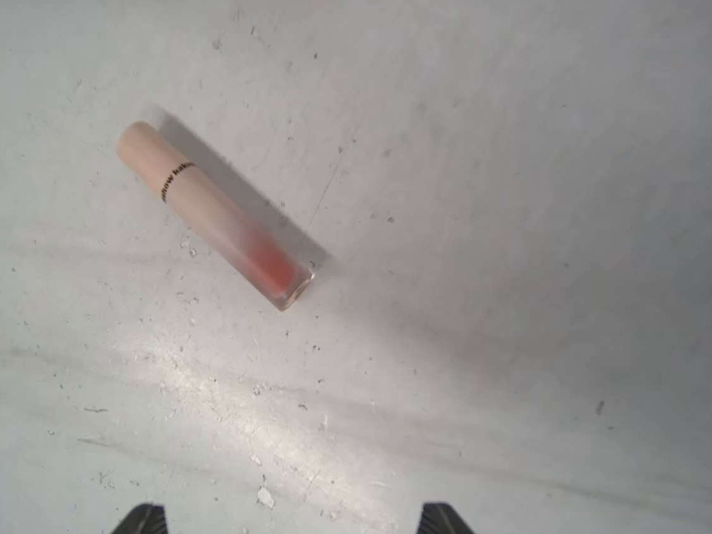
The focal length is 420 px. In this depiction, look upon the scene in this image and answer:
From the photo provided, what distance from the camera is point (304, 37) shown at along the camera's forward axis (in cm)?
16.4

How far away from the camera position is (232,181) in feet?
0.557

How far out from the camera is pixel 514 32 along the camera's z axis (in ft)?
0.508

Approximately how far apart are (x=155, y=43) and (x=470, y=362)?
176 mm

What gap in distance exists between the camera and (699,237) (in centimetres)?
15.0

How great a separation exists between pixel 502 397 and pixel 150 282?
0.149 meters

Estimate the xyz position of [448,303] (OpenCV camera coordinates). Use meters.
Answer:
(0.032, 0.013, 0.161)

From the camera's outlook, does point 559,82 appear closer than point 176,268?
Yes

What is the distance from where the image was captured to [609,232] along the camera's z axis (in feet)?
0.504

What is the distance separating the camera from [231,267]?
0.562 feet

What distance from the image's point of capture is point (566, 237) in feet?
0.509

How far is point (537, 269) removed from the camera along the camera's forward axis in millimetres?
157

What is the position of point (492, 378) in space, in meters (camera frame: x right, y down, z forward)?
(0.047, 0.038, 0.159)

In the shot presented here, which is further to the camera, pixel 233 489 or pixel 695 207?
pixel 233 489

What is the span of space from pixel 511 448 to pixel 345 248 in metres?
0.090

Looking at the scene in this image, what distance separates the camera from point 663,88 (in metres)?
0.151

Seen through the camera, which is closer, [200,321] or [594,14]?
[594,14]

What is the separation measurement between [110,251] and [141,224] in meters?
0.020

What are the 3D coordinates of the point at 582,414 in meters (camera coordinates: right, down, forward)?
(0.075, 0.047, 0.156)

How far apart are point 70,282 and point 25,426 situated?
77 mm

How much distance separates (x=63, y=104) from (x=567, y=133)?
20.7 cm
